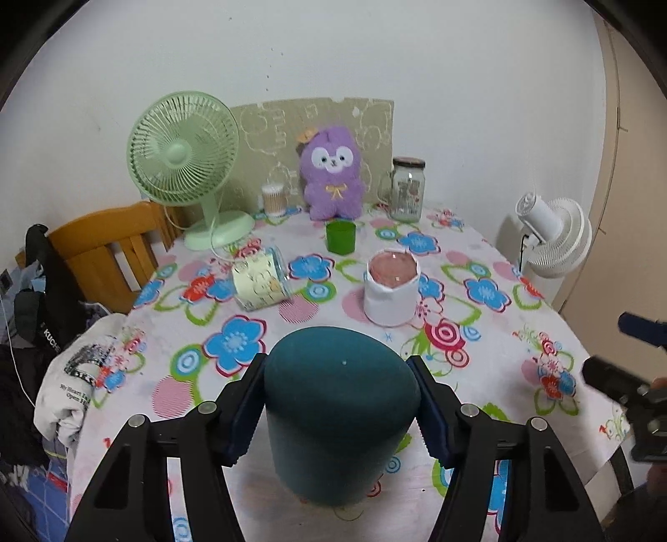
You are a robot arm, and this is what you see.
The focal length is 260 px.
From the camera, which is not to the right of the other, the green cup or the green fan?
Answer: The green fan
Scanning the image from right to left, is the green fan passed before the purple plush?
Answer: No
